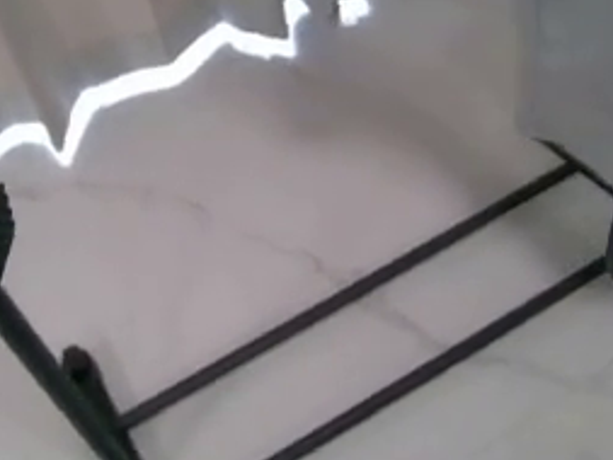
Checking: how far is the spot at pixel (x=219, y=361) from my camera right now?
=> Close to 949 millimetres.
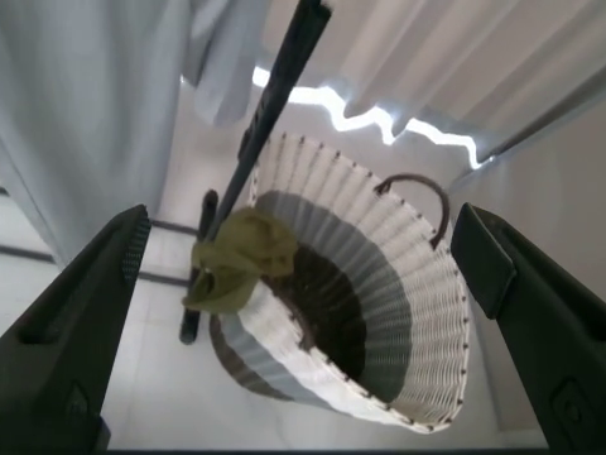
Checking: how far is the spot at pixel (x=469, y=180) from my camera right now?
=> Close to 1439 millimetres.
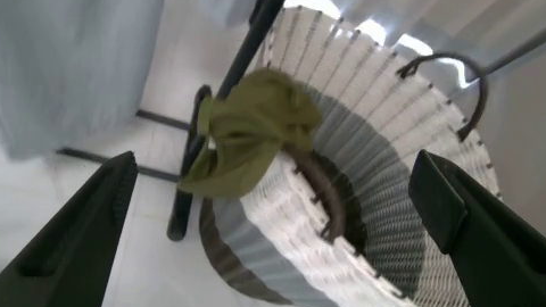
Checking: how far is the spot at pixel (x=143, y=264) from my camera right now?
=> Close to 728 millimetres.
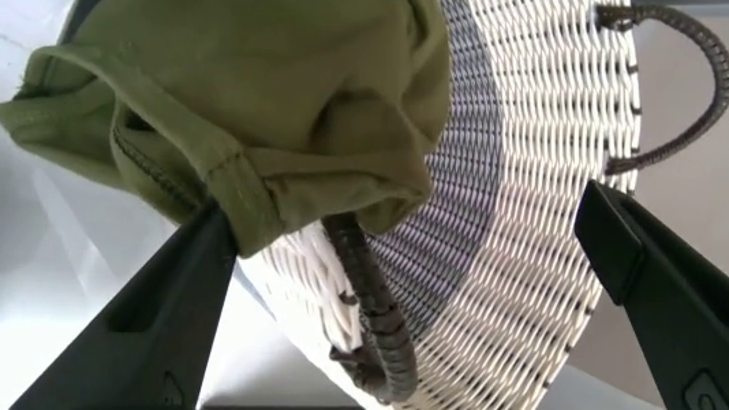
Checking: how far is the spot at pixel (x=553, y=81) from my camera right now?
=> Close to 413 millimetres.
